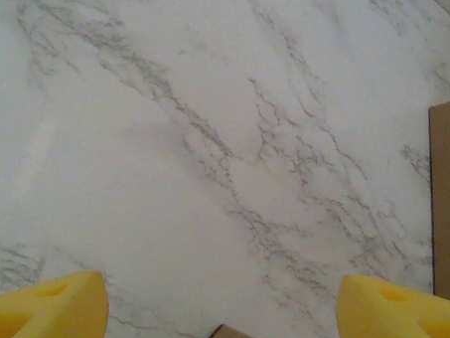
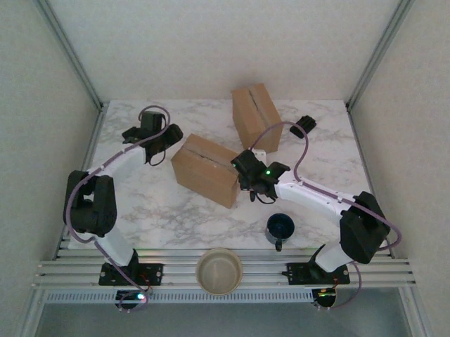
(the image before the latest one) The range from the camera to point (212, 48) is 24.5 centimetres.
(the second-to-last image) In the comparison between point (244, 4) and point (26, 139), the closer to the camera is point (26, 139).
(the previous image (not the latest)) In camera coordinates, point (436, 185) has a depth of 33.4 centimetres.
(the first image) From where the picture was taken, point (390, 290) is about 8.2 centimetres away.
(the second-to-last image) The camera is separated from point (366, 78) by 31.6 centimetres.
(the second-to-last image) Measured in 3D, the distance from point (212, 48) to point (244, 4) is 4.5 centimetres.
